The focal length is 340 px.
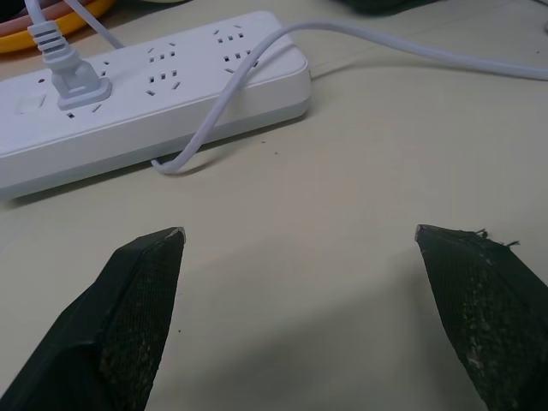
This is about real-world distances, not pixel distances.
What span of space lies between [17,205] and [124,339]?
0.183m

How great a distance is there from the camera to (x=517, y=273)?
0.066m

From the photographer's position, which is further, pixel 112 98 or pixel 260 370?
pixel 112 98

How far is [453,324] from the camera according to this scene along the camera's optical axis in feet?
0.266

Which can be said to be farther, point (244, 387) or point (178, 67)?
point (178, 67)

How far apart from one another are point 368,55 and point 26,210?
0.238 meters

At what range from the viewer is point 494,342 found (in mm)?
67

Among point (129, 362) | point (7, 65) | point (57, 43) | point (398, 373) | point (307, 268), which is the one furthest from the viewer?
point (7, 65)

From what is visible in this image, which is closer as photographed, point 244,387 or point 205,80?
point 244,387

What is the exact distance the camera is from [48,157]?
17.8cm

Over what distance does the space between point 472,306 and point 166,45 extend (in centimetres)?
22.7

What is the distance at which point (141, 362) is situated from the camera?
0.229ft

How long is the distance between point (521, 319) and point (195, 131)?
0.169 m

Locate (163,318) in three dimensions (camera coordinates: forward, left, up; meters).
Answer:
(0.084, 0.027, -0.028)

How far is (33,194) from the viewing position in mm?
200

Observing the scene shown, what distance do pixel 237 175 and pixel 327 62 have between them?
4.65 inches

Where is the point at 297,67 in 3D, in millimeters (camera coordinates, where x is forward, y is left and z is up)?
(184, -13, 76)

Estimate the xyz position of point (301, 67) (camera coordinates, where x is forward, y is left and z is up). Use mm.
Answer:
(184, -15, 76)

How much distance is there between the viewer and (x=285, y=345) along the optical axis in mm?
111

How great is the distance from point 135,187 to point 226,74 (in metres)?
0.081

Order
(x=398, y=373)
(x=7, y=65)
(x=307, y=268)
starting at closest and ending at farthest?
(x=398, y=373)
(x=307, y=268)
(x=7, y=65)

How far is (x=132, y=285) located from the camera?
6.7 centimetres

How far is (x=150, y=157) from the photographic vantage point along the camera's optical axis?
0.194 meters
